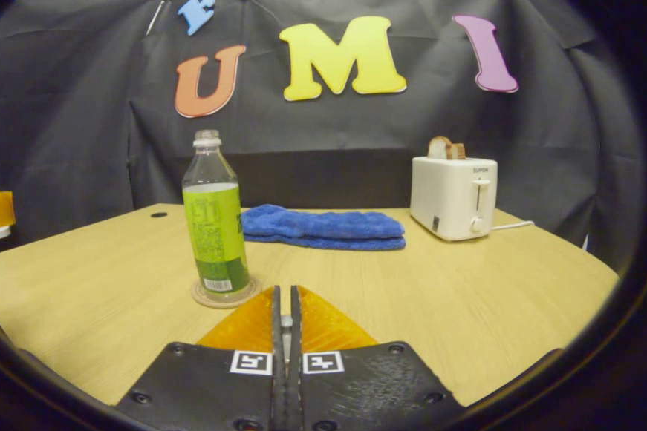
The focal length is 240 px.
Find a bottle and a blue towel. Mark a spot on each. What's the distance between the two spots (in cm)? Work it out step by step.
Bottle: pixel (212, 184), depth ≈ 22.0 cm
Blue towel: pixel (353, 231), depth ≈ 39.2 cm
Gap across the image ≈ 20.8 cm
Depth gap = 39.2 - 22.0 = 17.2 cm
Total distance = sqrt(gap across the image^2 + depth gap^2) = sqrt(20.8^2 + 17.2^2) = 27.0 cm
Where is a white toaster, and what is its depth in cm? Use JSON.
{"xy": [452, 182], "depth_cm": 33.6}
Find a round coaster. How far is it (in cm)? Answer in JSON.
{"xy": [198, 291], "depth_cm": 25.3}
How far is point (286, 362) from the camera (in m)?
0.066
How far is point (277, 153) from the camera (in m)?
0.662
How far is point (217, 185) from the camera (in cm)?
22.2
